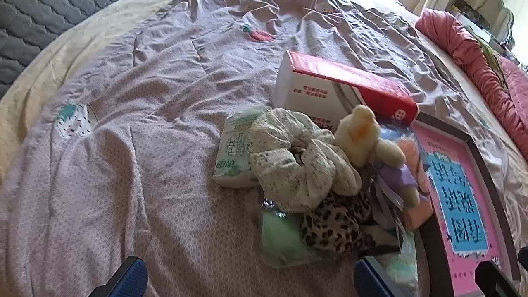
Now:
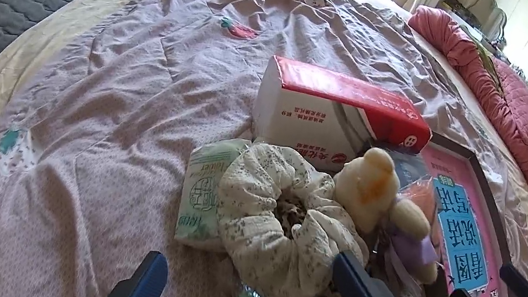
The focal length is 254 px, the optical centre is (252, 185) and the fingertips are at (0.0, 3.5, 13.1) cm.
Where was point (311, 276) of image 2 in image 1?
[315, 181]
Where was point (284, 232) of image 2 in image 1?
[296, 161]
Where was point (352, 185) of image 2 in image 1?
[344, 131]
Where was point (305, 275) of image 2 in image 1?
[311, 185]
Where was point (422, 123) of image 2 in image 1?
[409, 101]
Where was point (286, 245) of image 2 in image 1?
[298, 168]
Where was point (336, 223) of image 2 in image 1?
[333, 152]
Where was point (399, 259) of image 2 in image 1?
[386, 184]
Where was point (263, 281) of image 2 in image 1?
[282, 195]
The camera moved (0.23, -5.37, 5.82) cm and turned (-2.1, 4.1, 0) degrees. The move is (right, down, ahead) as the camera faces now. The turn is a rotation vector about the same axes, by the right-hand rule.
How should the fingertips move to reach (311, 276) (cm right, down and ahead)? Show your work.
Match in image 1: (315, 181)
Lens distortion: small
Corrected for the turn = (315, 181) rotated by (2.1, -4.1, 0) degrees = (296, 172)
Parallax in y = 172 − 276 = -104 px
Pixels from centre = 172 − 185 = -13 px
Depth = (focal length × move down − pixels from centre × move ahead) / parallax = (254 × (-5.37) − (-13) × 5.82) / (-104) = (-1363.98 − (-75.66)) / (-104) = -1288.32 / (-104) = 12.4 cm
Right of the camera ≈ 3.0 cm
Down from the camera ≈ 4.7 cm
From the fingertips = (right, down, depth) − fingertips = (3.0, 4.7, 12.4) − (0.0, 3.5, 13.1) = (3.0, 1.2, -0.7) cm
Between the fingers? maybe
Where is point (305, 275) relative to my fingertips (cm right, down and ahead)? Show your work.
Match in image 1: (311, 185)
Lens distortion: small
Corrected for the turn = (311, 185) rotated by (2.1, -4.1, 0) degrees = (292, 176)
Parallax in y = 176 − 275 = -99 px
Pixels from centre = 176 − 185 = -9 px
Depth = (focal length × move down − pixels from centre × move ahead) / parallax = (254 × (-5.37) − (-9) × 5.82) / (-99) = (-1363.98 − (-52.38)) / (-99) = -1311.6 / (-99) = 13.2 cm
Right of the camera ≈ 2.9 cm
Down from the camera ≈ 5.0 cm
From the fingertips = (right, down, depth) − fingertips = (2.9, 5.0, 13.2) − (0.0, 3.5, 13.1) = (2.9, 1.5, 0.1) cm
Between the fingers? maybe
